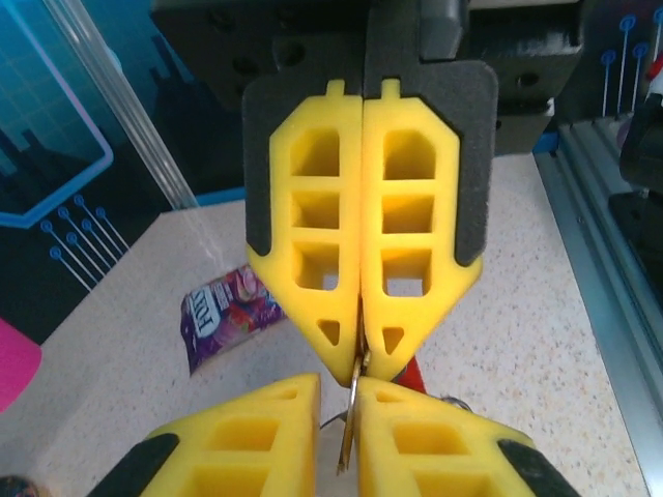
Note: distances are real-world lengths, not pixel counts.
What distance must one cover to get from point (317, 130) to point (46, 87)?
747mm

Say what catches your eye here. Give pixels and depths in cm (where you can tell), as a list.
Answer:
- purple snack packet (223, 316): 46.3 cm
- small silvery ring (351, 414)

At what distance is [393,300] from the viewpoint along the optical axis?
86mm

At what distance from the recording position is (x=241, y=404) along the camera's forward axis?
2.95 inches

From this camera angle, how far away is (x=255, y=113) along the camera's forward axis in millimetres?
88

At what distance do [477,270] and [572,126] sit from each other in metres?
0.647

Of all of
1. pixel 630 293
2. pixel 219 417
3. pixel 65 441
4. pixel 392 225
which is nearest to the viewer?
pixel 219 417

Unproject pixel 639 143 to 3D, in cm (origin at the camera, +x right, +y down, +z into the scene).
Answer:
(24.2, -8.2, 31.3)

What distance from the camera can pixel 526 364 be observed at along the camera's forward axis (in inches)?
13.18

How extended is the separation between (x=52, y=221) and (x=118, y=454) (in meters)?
0.409

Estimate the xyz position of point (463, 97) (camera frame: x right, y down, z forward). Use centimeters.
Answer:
(2.6, -3.0, 8.0)

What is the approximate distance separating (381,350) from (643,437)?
29.1 centimetres

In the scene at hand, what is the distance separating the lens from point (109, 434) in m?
0.417

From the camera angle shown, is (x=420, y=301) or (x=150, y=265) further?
(x=150, y=265)

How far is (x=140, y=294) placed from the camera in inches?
24.15

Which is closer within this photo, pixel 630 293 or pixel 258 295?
pixel 630 293

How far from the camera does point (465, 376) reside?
34.5 cm

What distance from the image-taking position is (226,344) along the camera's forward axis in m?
0.449
